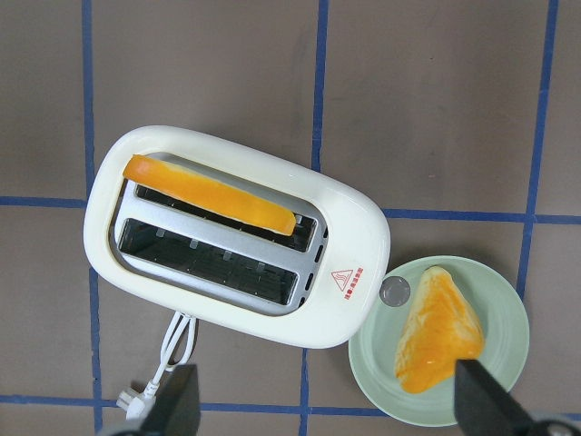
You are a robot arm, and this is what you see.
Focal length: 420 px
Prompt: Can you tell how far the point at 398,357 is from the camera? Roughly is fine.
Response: About 46 cm.

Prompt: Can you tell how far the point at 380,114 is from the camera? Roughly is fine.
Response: About 45 cm.

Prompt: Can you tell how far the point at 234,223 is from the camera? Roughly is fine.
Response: About 31 cm.

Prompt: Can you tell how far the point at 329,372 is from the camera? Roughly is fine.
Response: About 49 cm.

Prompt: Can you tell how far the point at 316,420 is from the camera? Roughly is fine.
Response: About 50 cm.

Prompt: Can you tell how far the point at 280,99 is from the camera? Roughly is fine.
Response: About 45 cm.

